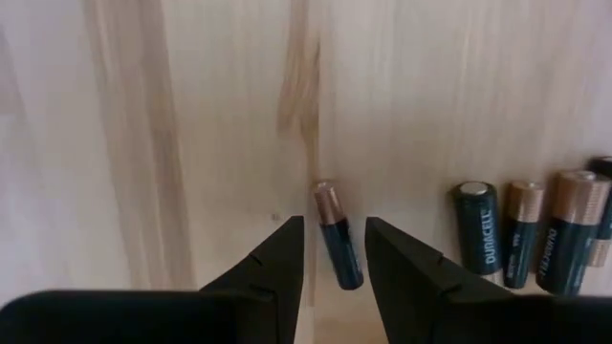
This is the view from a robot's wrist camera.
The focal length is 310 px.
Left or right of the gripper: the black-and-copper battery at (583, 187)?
Right, judging by the image.

